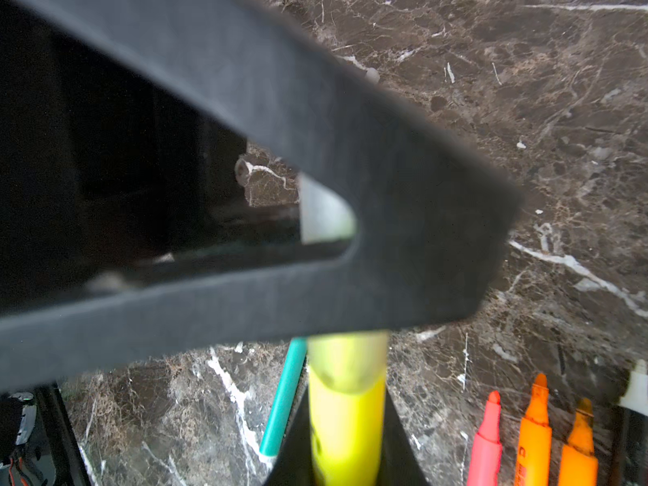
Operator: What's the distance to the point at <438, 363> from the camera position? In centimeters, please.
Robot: 18.9 cm.
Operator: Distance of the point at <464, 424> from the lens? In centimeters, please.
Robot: 17.2 cm.
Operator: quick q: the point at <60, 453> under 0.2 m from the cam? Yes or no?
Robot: No.
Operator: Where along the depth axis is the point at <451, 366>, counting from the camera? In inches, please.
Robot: 7.3 in.
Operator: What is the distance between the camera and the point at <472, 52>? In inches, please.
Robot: 10.2 in.
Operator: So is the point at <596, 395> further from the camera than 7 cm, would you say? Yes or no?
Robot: Yes.
